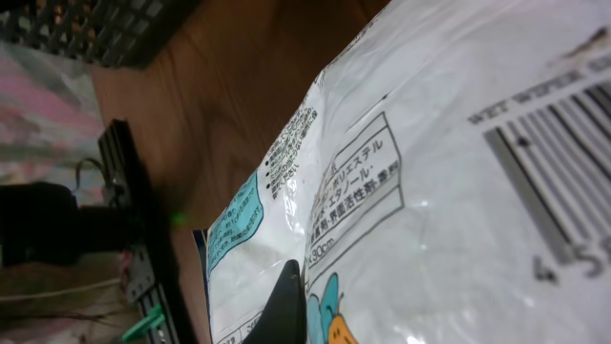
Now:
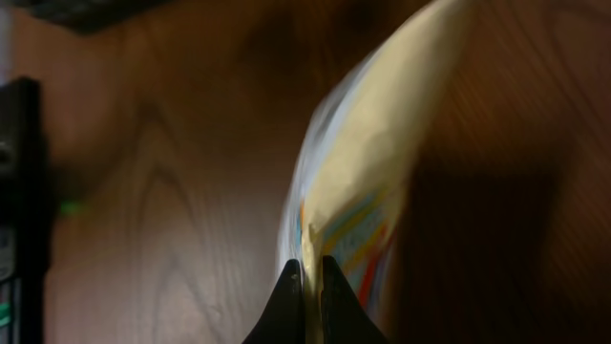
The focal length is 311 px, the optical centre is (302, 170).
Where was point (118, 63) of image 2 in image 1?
[175, 80]
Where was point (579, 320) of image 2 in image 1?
out of view
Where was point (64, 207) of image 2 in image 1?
[173, 219]
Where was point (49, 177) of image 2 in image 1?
[155, 196]
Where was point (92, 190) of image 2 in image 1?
[189, 197]
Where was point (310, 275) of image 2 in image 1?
on the gripper
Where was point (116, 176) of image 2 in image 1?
[204, 179]
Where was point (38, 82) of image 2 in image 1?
[125, 121]
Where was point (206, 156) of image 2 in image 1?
[273, 135]
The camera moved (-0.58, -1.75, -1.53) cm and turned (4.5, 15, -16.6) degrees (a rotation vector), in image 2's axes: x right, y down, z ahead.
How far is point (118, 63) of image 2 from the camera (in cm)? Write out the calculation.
In image 1: (175, 80)
Lens distortion: small
With the camera's turn undone = (175, 80) rotated by (-4.5, -15, 16.6) degrees = (106, 46)
Shift in y = 46 − 63 = -17 px
Pixels from centre = 46 − 170 = -124 px
Depth = (focal length × move down − pixels from centre × move ahead) / shift = (311 × (-1.75) − (-124) × (-1.53)) / (-17) = (-544.25 − 189.72) / (-17) = -733.97 / (-17) = 43.2 cm
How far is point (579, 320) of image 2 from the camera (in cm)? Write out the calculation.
In image 1: out of view, so can't triangulate
Depth by eye ≈ 23.1 cm
